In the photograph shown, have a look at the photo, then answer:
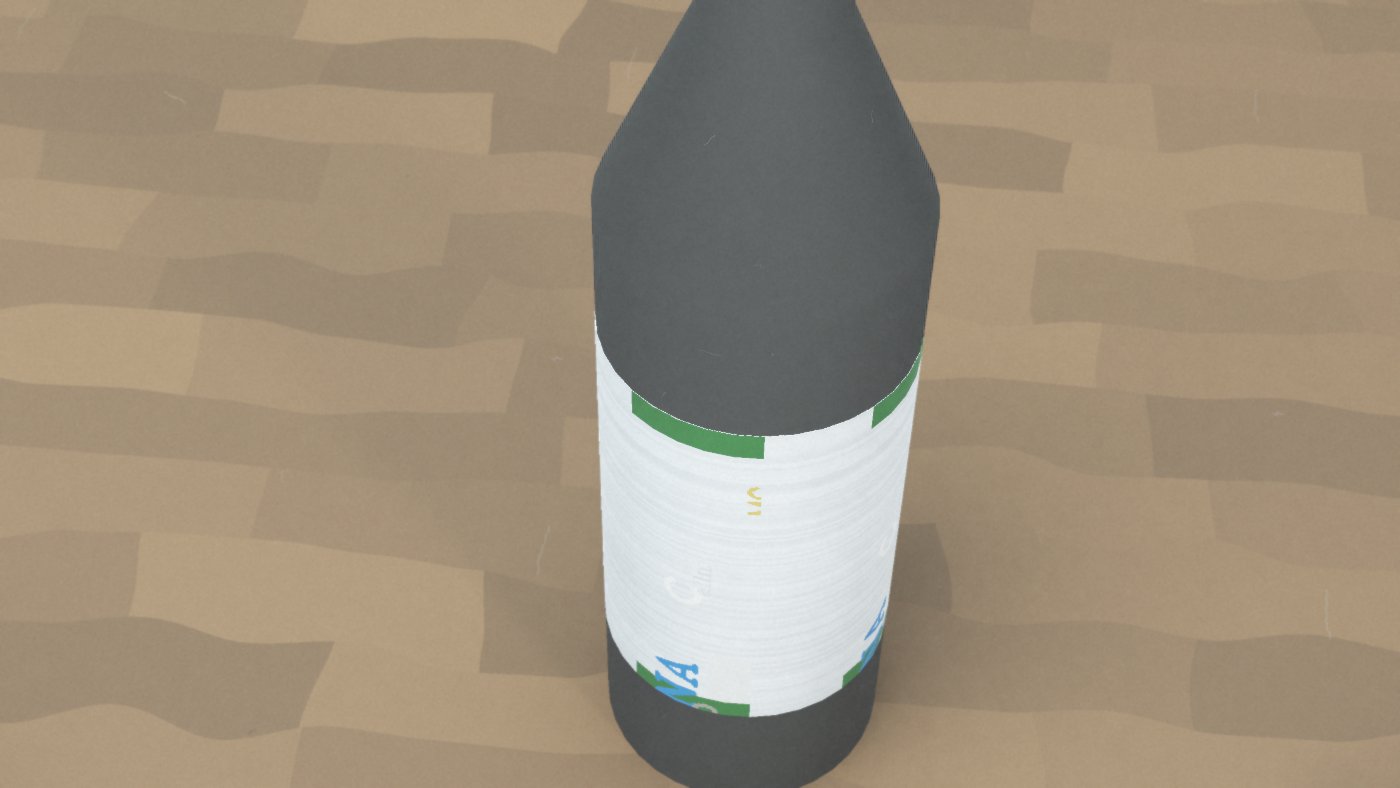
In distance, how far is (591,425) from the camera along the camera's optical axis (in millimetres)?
647

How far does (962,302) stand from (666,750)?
20.9 centimetres

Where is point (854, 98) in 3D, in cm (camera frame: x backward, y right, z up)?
(-40.7, 3.1, 5.9)

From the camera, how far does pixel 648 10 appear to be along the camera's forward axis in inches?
31.14

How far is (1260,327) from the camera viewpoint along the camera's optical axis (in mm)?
680

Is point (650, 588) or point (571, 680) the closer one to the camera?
point (650, 588)

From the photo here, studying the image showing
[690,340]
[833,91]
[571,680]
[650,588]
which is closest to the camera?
[833,91]

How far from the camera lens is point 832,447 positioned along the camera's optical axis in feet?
1.49

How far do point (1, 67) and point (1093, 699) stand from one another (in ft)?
1.52

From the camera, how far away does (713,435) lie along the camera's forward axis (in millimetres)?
448

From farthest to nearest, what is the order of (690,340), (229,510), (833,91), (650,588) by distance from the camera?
(229,510)
(650,588)
(690,340)
(833,91)

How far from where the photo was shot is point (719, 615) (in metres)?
0.50

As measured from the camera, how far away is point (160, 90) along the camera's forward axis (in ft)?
2.48

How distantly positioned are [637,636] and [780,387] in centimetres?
11.4

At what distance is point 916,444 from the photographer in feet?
2.11

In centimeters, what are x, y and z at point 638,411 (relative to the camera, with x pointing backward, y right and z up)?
(-45.7, -1.4, -0.4)

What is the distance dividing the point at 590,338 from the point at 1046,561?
16.7 centimetres

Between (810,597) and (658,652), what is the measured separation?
1.91 inches

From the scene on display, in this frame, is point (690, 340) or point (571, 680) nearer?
point (690, 340)

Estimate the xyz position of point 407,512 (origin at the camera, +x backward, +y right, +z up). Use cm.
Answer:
(-62.2, -8.9, -3.6)

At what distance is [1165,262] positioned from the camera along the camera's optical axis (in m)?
0.70

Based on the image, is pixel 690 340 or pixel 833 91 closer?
pixel 833 91

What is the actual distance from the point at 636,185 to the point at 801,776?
202 mm
